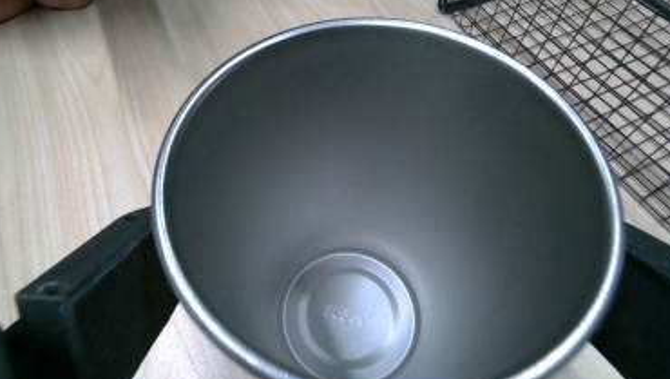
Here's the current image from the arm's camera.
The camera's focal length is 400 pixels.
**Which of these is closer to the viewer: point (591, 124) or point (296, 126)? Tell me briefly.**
Point (296, 126) is closer to the camera.

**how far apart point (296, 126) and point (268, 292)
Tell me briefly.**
About 4.7 centimetres.

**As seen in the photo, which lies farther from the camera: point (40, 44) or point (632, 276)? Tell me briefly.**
Probably point (40, 44).

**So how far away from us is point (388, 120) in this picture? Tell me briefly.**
That's 9.9 centimetres.

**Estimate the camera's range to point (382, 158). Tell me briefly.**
Approximately 10.7 centimetres.

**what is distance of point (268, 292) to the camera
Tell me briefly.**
11.0 centimetres or so.

